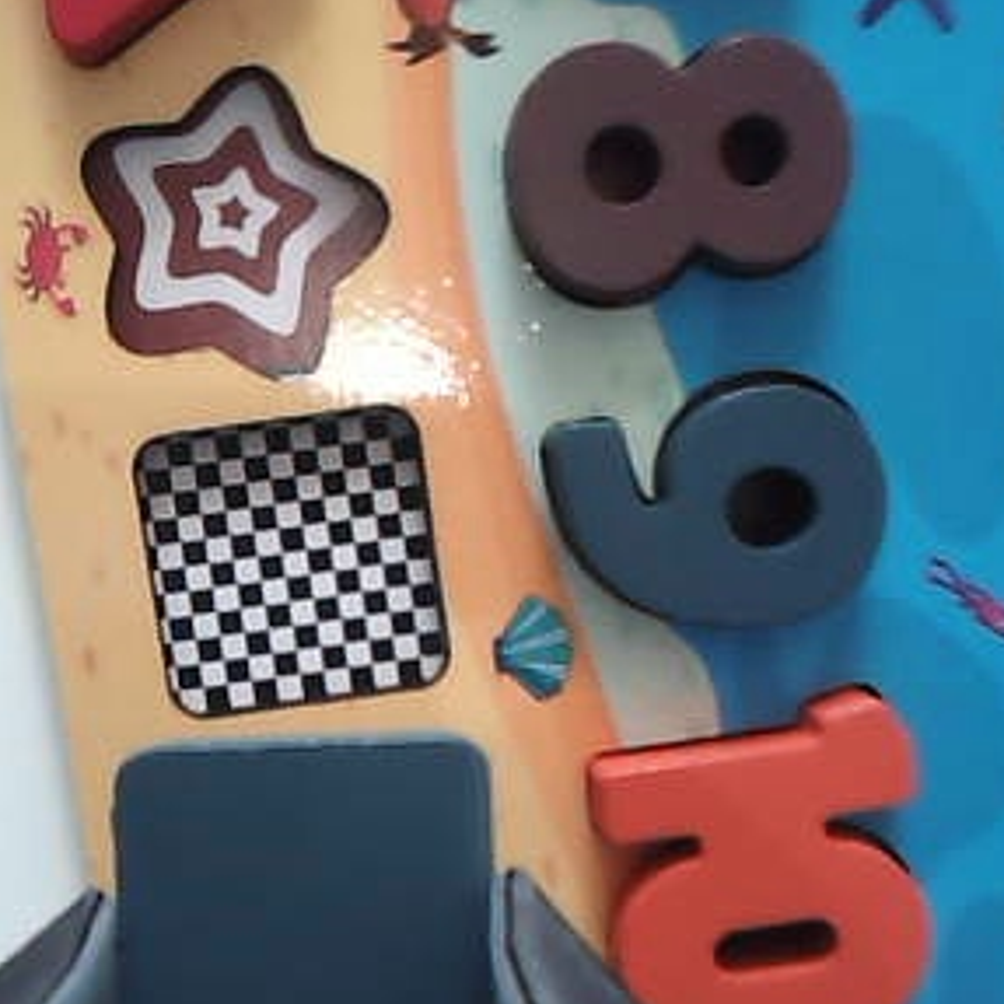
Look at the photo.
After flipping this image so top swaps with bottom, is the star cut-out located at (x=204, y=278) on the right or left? left
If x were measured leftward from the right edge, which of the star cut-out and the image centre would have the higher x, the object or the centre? the object
